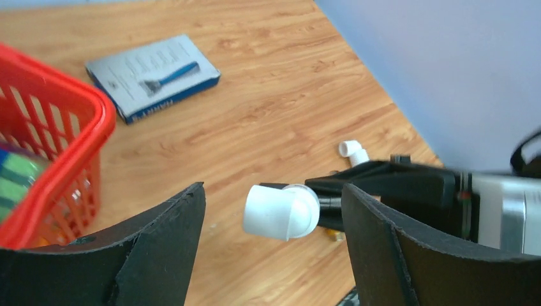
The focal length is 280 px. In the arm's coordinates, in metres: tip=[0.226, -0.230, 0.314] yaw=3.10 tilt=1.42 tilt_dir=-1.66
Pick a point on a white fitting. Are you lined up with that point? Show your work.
White fitting: pixel (281, 210)
Spot straight below the gripper: (252, 210)
Error right in the image ≈ 0.018 m
Error up in the image ≈ 0.000 m
Image right, in the arm's axes = (cos(yaw), sin(yaw)) = (cos(3.10), sin(3.10)) = (-0.999, 0.042)
Image up, in the arm's axes = (-sin(yaw), cos(yaw)) = (-0.042, -0.999)
Move = error right × image right + error up × image up = 0.018 × (-0.999, 0.042) + 0.000 × (-0.042, -0.999) = (-0.018, 0.001) m
New position = tip + move = (0.226, -0.230) + (-0.018, 0.001) = (0.208, -0.229) m
Length of the move = √((-0.018)² + 0.001²) = 0.018 m
Lined up (within 0.02 m)? 0.018 < 0.02, so yes
